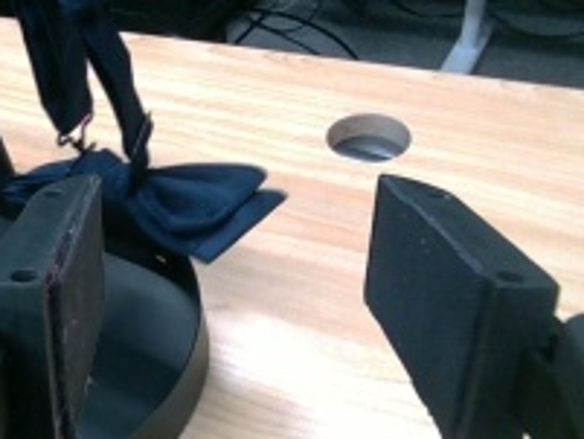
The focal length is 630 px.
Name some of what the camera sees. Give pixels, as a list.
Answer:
- bow tie (181,204)

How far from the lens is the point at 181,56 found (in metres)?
0.48

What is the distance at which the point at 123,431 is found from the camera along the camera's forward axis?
0.26 meters

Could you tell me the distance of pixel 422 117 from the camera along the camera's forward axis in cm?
40.9

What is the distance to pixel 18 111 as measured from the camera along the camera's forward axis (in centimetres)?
44.1

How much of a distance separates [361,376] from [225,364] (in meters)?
0.06

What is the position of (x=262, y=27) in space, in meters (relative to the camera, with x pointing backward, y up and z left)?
(-1.824, 0.555, 0.088)

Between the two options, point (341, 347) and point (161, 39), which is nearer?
point (341, 347)

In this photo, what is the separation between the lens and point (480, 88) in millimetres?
429

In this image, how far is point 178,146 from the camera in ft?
1.31

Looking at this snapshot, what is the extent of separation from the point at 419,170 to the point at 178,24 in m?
1.38

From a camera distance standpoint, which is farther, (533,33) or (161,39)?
(533,33)

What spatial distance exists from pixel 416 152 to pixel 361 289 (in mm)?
110

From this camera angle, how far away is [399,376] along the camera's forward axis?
0.909 ft

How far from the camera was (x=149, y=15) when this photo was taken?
1.61 m

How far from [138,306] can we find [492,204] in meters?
0.19

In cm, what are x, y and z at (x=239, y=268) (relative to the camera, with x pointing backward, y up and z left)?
(-32.2, -2.5, 2.8)

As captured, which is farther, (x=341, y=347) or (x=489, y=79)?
(x=489, y=79)
